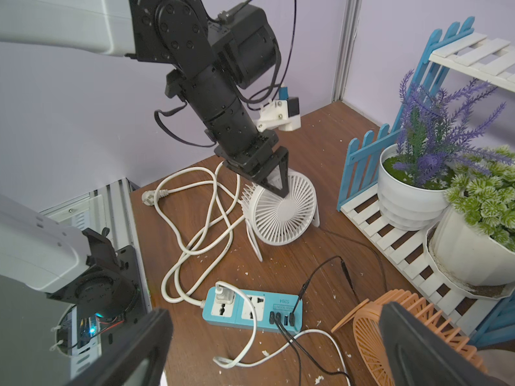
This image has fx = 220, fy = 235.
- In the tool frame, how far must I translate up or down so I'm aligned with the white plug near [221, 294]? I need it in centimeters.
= down: 20.2
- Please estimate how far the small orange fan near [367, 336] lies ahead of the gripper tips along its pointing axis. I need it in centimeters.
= 11.1
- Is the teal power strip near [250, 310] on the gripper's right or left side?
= left
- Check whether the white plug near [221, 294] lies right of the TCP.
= No.
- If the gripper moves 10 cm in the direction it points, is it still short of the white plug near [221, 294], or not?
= Yes.
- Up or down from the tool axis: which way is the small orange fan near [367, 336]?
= down
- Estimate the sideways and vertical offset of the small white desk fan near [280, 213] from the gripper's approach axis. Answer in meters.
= right: 0.028, down: 0.107
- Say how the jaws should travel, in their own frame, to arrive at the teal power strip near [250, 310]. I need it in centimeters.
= left: 2.3, down: 22.1, forward: 16.8
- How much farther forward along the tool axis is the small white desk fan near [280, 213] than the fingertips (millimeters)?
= 259
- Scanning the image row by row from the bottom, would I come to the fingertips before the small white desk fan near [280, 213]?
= Yes.
